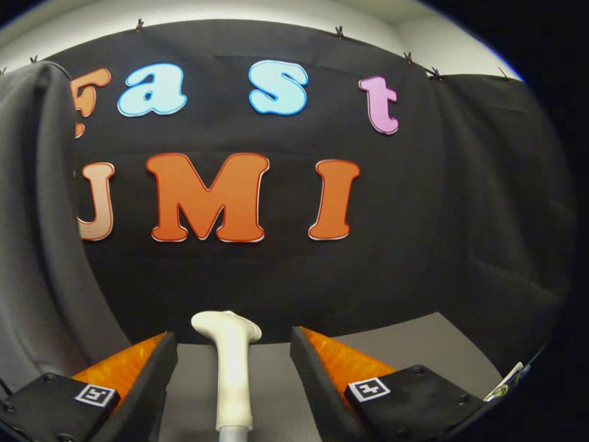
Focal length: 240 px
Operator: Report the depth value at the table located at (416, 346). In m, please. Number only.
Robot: 0.34
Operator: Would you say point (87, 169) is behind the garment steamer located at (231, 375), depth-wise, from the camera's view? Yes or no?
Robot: yes
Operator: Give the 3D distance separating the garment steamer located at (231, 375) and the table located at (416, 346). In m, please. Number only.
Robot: 0.33
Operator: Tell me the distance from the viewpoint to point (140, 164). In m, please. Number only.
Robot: 0.64
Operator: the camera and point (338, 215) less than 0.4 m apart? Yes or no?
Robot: no
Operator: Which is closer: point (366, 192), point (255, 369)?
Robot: point (255, 369)
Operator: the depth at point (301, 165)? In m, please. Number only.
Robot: 0.81
